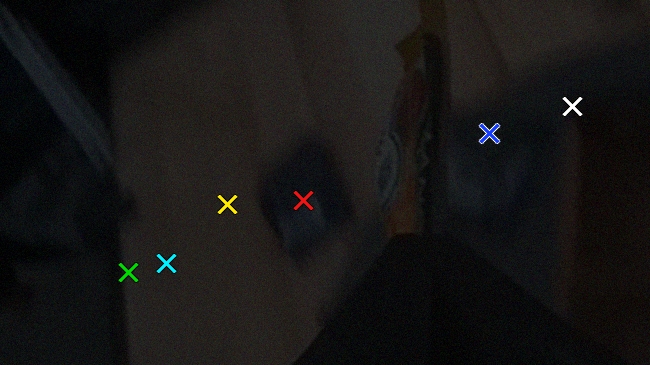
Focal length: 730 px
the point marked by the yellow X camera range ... 533 millimeters
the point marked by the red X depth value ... 472 millimeters
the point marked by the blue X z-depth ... 414 millimeters
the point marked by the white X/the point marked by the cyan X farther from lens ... the point marked by the cyan X
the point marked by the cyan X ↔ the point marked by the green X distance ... 42 millimeters
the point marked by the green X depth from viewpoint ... 572 millimeters
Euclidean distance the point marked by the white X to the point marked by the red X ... 192 millimeters
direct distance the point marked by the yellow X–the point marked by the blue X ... 208 millimeters
